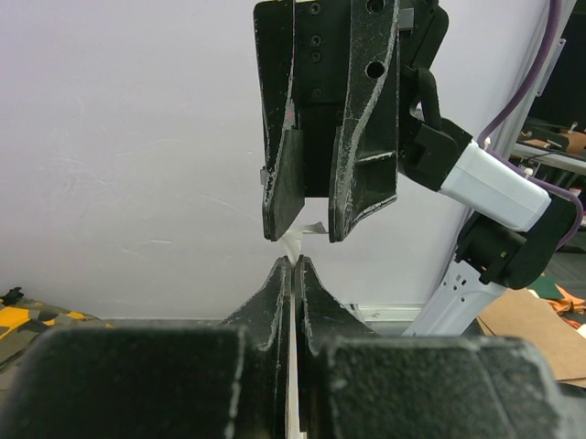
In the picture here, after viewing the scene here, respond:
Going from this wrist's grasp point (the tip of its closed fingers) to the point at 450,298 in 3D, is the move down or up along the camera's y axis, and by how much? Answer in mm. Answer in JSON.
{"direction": "down", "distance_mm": 87}

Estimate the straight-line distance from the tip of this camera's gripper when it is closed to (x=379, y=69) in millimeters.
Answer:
96

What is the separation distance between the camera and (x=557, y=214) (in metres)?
0.397

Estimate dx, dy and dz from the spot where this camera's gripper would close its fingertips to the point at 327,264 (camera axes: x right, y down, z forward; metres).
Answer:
(0.066, 0.079, 0.654)

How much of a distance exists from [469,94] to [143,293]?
0.768 metres

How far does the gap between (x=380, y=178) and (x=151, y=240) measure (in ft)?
2.067

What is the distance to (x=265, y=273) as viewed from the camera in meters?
0.791

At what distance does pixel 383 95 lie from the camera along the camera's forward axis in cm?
18.0

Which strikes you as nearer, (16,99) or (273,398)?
(273,398)

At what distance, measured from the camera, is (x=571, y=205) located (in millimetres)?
390

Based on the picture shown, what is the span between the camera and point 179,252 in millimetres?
738

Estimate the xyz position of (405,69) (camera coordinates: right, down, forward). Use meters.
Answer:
(0.078, -0.112, 0.262)

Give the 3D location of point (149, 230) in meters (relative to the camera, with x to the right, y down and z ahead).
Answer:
(-0.294, 0.020, 0.706)

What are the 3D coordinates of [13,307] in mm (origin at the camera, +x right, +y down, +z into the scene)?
(-539, 164, 670)

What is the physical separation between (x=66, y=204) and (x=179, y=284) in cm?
26.7

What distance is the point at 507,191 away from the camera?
375mm

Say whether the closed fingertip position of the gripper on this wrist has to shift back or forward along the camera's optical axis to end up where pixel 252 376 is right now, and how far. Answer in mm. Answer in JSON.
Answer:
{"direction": "back", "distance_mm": 105}

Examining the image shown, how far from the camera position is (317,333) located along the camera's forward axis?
7.4 cm

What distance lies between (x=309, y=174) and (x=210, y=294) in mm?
654

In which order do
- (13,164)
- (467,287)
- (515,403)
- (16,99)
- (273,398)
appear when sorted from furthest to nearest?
(13,164) > (16,99) > (467,287) > (273,398) > (515,403)

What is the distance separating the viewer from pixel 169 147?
2.084ft

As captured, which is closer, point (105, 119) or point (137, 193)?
point (105, 119)

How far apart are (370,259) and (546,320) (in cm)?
47.1

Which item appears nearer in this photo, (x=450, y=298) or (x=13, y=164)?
(x=450, y=298)

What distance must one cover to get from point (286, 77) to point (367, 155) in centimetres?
5.6

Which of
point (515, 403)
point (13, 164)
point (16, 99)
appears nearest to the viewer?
point (515, 403)

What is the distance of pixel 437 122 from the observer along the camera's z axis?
0.288 metres
